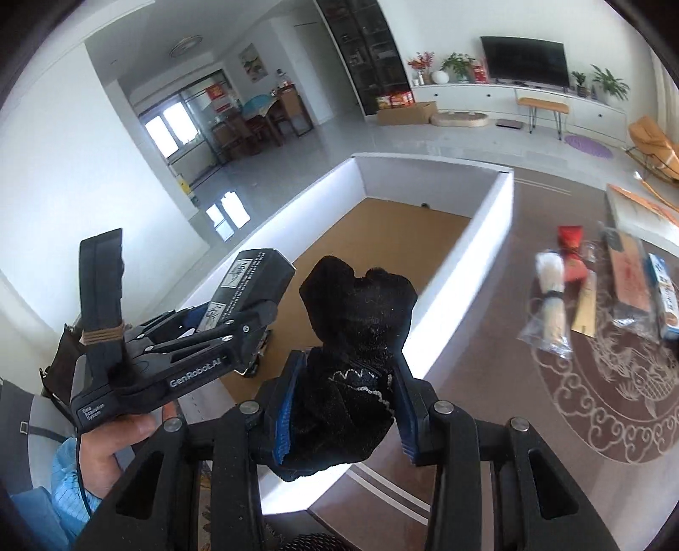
> is point (489, 371) closer than 0.1 m to the camera
No.
> Which is closer to the camera if you compare point (164, 273) and point (484, 454)?
Point (484, 454).
> Would you say point (386, 216) is behind point (352, 411), depth-wise, from the camera's view?
Yes.
> Could you work out the distance between point (278, 396) and point (386, 216) in meters?
0.408 m.
